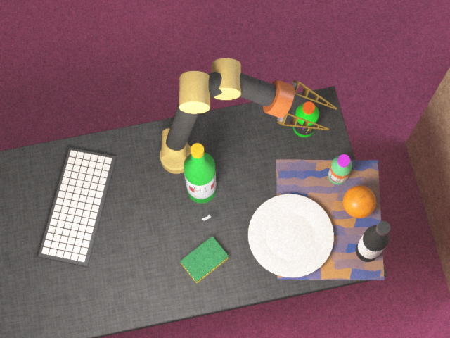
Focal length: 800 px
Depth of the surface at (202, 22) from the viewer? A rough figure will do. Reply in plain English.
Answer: Looks like 3.0 m.
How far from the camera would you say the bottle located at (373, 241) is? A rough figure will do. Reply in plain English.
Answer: It's roughly 1.9 m from the lens.
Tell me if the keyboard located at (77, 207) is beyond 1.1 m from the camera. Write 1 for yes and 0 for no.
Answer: 1
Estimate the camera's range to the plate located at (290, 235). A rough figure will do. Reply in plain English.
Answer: That's 2.0 m.
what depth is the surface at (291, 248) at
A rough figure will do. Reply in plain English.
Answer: Depth: 2.0 m.
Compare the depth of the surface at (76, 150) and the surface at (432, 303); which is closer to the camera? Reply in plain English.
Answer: the surface at (76, 150)
